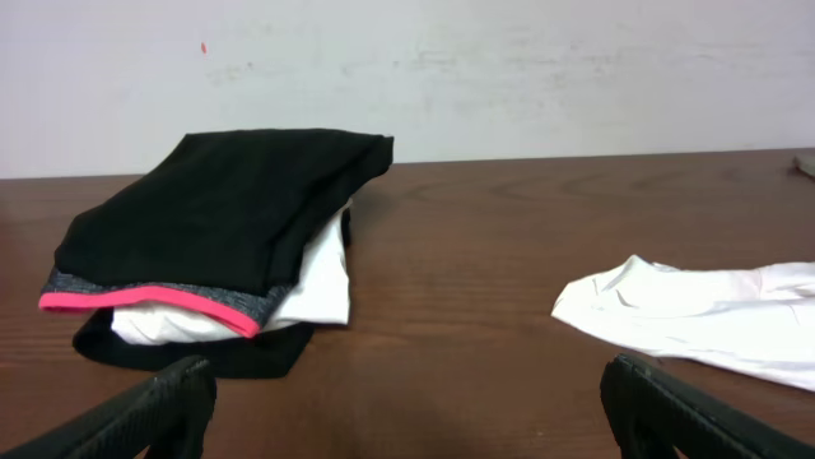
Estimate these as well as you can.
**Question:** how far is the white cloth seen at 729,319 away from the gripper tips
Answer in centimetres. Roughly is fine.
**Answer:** 33 cm

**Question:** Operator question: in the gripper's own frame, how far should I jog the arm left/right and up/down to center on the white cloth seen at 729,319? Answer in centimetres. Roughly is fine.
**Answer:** right 24 cm / down 13 cm

